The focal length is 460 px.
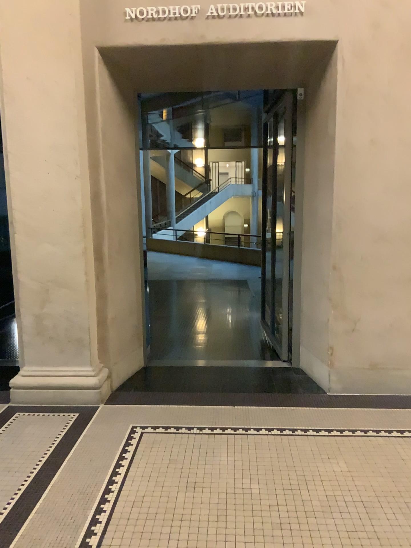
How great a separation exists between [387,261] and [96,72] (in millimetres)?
2673

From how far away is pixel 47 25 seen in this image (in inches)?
128

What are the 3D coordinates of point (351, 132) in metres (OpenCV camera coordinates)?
(1.09, -1.01, 3.40)

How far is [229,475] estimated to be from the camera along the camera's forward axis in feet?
8.50

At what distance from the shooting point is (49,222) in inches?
137

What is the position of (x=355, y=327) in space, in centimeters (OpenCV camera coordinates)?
(120, 47, 362)

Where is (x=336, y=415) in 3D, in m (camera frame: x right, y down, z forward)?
(0.95, 1.06, 3.28)

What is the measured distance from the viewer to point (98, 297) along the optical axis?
3693mm

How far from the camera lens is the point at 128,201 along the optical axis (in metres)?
3.89

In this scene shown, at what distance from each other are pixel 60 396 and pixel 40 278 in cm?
93

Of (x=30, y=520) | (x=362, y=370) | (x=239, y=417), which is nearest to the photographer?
(x=30, y=520)

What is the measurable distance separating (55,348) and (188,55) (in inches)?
98.6

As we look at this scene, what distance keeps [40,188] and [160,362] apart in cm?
205

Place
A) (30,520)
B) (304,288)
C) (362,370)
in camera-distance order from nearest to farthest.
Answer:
(30,520)
(362,370)
(304,288)

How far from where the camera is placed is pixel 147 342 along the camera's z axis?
4973mm

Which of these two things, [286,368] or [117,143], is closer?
[117,143]

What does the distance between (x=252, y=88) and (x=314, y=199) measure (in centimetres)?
114

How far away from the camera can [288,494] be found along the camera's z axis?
242cm

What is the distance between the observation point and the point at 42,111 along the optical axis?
11.0 ft

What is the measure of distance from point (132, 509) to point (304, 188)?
2859 millimetres

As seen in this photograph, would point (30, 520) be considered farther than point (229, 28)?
No

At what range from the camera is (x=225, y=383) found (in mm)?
3945

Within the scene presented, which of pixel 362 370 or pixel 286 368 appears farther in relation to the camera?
pixel 286 368
